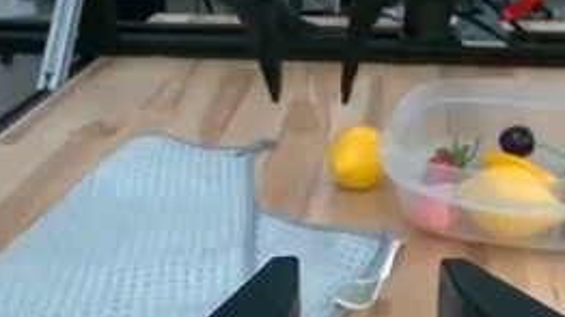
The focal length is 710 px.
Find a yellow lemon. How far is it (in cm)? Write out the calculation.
Position in the image: (354, 149)
Edge pixels: (354, 126), (354, 188)
Span in pixels = 188 - 126 = 62 px
Real span ≈ 4.2 cm
Distance = focal length * real span / span in pixels = 710 * 4.2 / 62 = 48.1 cm
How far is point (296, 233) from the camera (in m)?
0.428
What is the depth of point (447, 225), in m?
0.420
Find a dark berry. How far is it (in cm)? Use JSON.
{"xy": [518, 136], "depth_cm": 50.3}
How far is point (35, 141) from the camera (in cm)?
56.3
